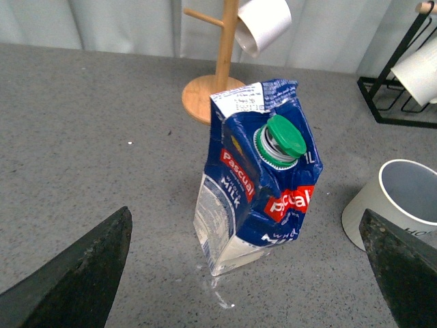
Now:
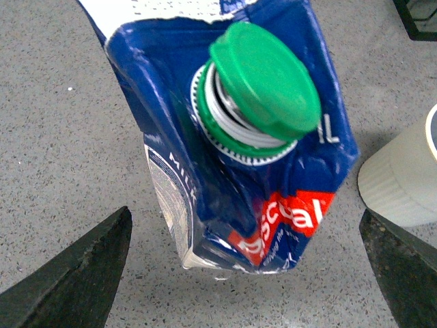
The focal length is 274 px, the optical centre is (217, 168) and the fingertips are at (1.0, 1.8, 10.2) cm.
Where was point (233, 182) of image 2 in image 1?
[271, 176]
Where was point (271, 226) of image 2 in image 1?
[285, 206]
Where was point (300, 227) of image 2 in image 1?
[299, 207]
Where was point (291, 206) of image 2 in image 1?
[295, 195]
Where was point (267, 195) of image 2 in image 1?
[283, 188]
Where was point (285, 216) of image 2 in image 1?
[291, 203]
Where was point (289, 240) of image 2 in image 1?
[293, 219]
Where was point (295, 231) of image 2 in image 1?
[297, 210]
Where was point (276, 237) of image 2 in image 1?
[287, 214]
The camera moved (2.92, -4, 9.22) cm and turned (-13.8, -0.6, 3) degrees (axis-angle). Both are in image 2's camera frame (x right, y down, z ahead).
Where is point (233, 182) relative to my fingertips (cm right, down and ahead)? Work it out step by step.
In image 1: (271, 176)
Lens distortion: small
With the camera's turn undone = (271, 176) rotated by (13.8, 0.6, -3) degrees = (274, 106)
Shift in y = 106 - 182 = -76 px
Pixels from centre = 106 - 168 = -62 px
Depth = (focal length * move down - pixels from centre * move ahead) / shift = (274 * (-4) - (-62) * 9.22) / (-76) = (-1096 - (-571.64)) / (-76) = -524.36 / (-76) = 6.9 cm
Right of the camera = (x - centre x) * depth / focal length = (233 - 217) * 6.9 / 274 = 0.4 cm
Down from the camera = (y - centre y) * depth / focal length = (182 - 168) * 6.9 / 274 = 0.4 cm
Offset = (right, down, depth) - fingertips = (0.4, 0.4, 6.9) - (1.0, 1.8, 10.2) = (-0.6, -1.4, -3.3) cm
Between the fingers? no
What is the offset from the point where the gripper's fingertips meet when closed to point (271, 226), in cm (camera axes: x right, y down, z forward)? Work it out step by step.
In image 1: (285, 206)
Lens distortion: small
With the camera's turn undone = (285, 206) rotated by (13.8, 0.6, -3) degrees = (288, 136)
Shift in y = 136 - 226 = -90 px
Pixels from centre = 136 - 168 = -32 px
Depth = (focal length * move down - pixels from centre * move ahead) / shift = (274 * (-4) - (-32) * 9.22) / (-90) = (-1096 - (-295.04)) / (-90) = -800.96 / (-90) = 8.9 cm
Right of the camera = (x - centre x) * depth / focal length = (271 - 217) * 8.9 / 274 = 1.8 cm
Down from the camera = (y - centre y) * depth / focal length = (226 - 168) * 8.9 / 274 = 1.9 cm
Offset = (right, down, depth) - fingertips = (1.8, 1.9, 8.9) - (1.0, 1.8, 10.2) = (0.8, 0.1, -1.3) cm
Between the fingers? yes
